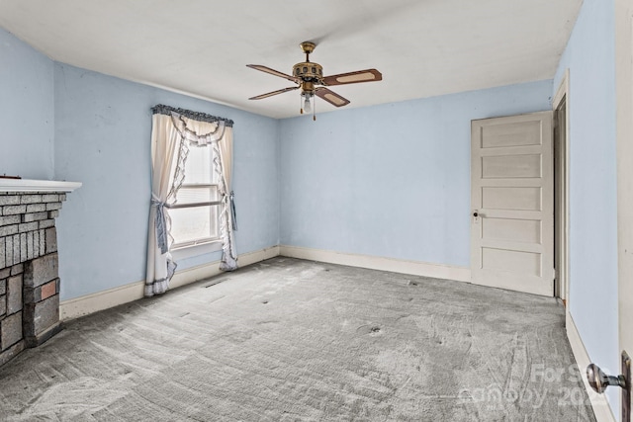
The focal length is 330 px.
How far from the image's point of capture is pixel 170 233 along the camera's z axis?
4.32 m

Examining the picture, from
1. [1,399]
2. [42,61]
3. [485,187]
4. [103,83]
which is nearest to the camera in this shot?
[1,399]

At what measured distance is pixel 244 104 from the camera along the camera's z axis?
4.97m

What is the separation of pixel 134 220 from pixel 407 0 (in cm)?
356

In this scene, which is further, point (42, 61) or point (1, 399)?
point (42, 61)

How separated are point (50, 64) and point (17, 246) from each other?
1743mm

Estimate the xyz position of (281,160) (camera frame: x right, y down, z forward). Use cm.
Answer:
(-65, -93, 616)

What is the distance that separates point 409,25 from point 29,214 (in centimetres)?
339

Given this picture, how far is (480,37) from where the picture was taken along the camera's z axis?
282 centimetres

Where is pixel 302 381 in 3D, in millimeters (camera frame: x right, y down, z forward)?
(-97, 1163, 2268)

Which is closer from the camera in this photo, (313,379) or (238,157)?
(313,379)

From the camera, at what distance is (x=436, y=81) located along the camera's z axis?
157 inches

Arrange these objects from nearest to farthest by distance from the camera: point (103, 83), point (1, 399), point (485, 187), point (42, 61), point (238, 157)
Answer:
point (1, 399) < point (42, 61) < point (103, 83) < point (485, 187) < point (238, 157)

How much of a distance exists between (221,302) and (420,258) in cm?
284

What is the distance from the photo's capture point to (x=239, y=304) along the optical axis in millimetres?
3721

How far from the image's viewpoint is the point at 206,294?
408 centimetres

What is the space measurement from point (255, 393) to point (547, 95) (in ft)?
14.5

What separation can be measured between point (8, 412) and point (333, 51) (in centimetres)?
350

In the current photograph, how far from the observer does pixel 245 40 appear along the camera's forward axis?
2824 millimetres

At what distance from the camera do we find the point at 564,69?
309 cm

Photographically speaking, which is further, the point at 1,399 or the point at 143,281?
the point at 143,281

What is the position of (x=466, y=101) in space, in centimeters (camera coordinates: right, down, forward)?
(200, -146, 444)

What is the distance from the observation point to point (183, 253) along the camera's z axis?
445 centimetres
